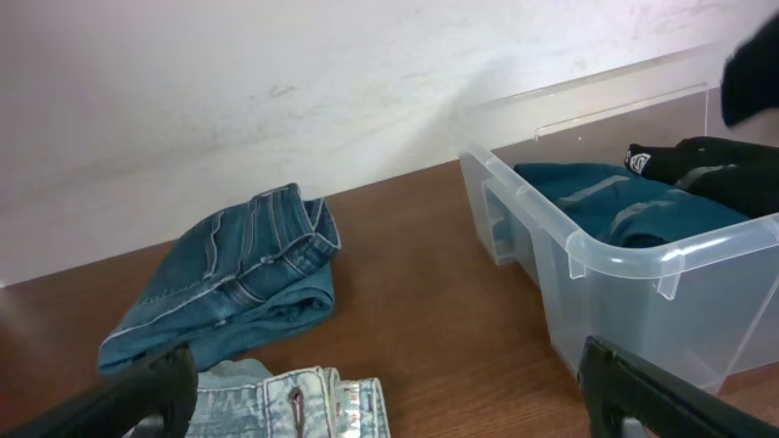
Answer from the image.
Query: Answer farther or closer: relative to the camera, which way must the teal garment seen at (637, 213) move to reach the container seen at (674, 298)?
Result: closer
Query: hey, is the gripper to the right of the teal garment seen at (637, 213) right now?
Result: No.
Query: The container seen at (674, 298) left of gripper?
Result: No.
